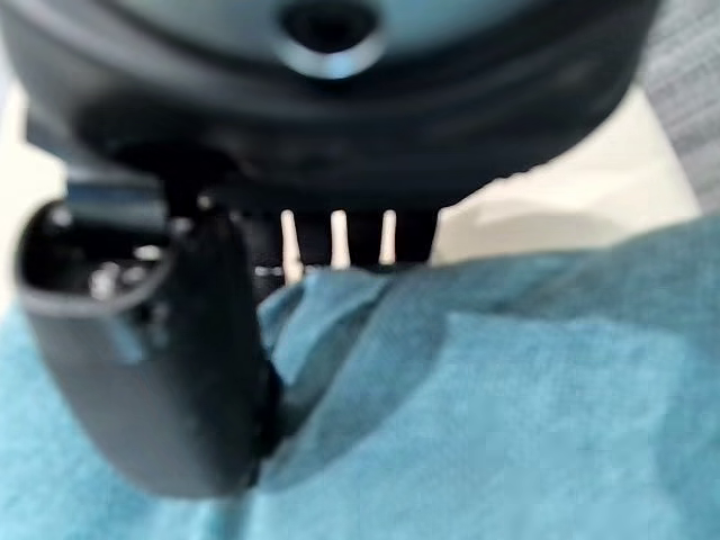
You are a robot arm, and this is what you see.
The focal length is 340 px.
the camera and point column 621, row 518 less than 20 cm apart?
yes
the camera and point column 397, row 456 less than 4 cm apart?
no
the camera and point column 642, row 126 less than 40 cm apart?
yes
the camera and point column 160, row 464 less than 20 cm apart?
yes
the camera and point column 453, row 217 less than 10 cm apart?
no
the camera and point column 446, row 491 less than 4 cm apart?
no
